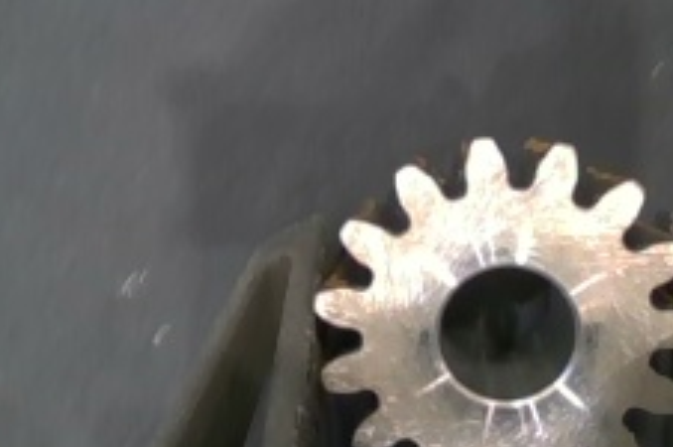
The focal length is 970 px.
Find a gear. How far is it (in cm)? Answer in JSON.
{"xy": [504, 317], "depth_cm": 11.9}
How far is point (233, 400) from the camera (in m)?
0.10
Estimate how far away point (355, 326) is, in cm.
10.8
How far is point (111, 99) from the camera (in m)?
0.13
